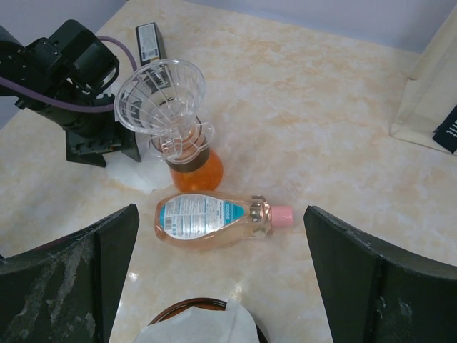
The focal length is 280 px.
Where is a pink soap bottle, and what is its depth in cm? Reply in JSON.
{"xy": [208, 219], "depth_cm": 40.0}
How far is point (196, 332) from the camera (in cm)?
18.3
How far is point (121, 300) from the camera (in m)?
0.417
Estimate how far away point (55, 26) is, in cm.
68.5
